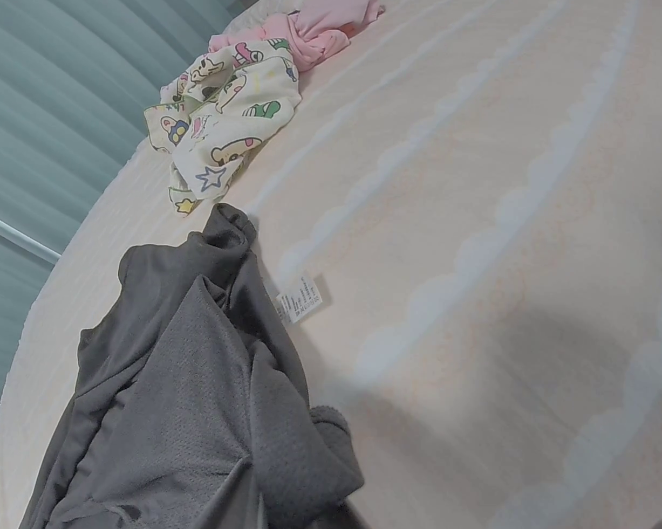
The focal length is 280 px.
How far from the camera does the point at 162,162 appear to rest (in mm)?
477

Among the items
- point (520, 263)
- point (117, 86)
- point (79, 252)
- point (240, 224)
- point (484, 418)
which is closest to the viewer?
point (484, 418)

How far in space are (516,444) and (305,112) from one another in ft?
0.952

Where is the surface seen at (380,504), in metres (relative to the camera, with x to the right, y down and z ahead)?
(0.021, 0.080, 0.075)

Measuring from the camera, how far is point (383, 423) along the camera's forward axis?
0.092 metres

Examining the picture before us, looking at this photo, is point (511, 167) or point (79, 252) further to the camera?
point (79, 252)

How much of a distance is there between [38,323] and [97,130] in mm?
1066

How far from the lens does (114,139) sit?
115.2 centimetres

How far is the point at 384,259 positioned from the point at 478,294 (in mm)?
45

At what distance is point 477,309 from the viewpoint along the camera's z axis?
10.2cm

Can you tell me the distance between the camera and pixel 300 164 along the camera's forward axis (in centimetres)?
21.1

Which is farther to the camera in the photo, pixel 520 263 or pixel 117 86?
pixel 117 86

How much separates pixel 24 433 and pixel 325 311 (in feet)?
2.089

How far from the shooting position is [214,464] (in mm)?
90

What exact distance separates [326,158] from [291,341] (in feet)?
0.442

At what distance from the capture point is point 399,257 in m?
0.130

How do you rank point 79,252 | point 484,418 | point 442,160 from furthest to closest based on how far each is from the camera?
point 79,252 > point 442,160 > point 484,418

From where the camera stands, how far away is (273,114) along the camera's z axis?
270mm

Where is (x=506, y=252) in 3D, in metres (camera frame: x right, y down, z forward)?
(0.071, -0.007, 0.108)

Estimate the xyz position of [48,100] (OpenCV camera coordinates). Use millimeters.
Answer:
(-1296, -895, 845)

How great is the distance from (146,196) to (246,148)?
0.936 feet

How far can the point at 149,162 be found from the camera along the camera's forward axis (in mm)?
576

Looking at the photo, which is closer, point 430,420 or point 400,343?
point 430,420
